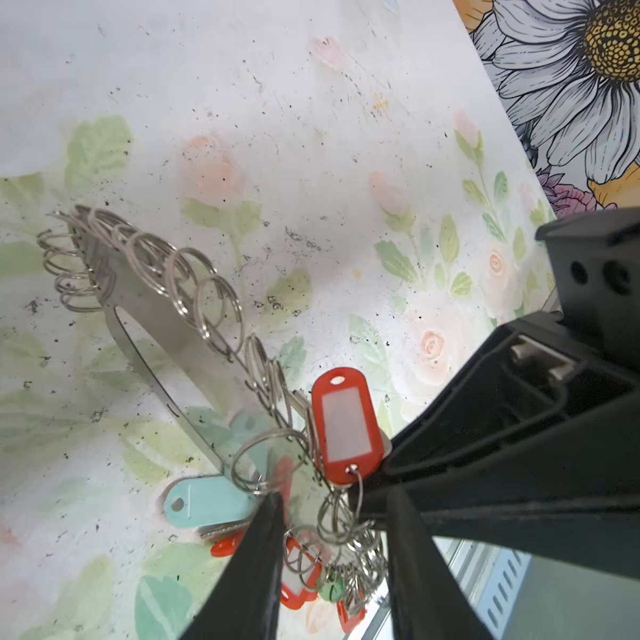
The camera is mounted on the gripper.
(1) Moving straight at a fixed speed, which of the red-tagged key near [340, 396] or the red tag near [297, 594] would take the camera fewer seconds to touch?
Solution: the red-tagged key
(2) When rendering a z-buffer whose values increase with distance from the camera, which has the larger value, the red-tagged key near [340, 396] or the red tag near [297, 594]?
Solution: the red tag
